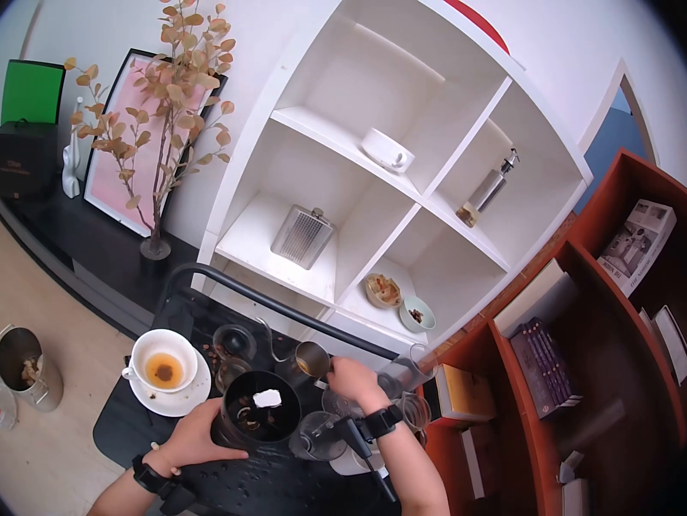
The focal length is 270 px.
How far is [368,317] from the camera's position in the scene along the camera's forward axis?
29.65 inches

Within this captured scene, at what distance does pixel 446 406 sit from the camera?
642mm

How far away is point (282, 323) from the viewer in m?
1.004

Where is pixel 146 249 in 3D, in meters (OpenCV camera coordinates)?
(-0.690, -0.030, 0.743)

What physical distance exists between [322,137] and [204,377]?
48.0 cm

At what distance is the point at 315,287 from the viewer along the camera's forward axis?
0.709 meters

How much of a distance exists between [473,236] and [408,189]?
0.713 feet

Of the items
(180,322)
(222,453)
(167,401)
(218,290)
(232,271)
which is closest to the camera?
(222,453)

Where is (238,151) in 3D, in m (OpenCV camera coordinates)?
(-0.208, -0.214, 0.468)

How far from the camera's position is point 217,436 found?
0.965 ft

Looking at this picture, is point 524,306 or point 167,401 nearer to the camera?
point 167,401

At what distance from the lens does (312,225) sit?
2.174ft

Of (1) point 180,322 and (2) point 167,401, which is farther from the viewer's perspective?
(1) point 180,322

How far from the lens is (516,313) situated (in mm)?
595

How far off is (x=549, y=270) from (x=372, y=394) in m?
0.562

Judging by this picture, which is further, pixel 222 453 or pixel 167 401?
pixel 167 401

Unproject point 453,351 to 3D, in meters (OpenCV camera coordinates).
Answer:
(0.356, 0.299, 0.760)

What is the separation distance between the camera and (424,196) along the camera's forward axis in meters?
0.524

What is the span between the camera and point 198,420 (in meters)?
0.273

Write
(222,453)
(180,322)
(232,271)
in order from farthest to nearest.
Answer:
1. (232,271)
2. (180,322)
3. (222,453)

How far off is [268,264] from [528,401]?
74.4 cm

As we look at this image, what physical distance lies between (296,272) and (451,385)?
1.905ft

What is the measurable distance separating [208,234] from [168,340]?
0.315 m
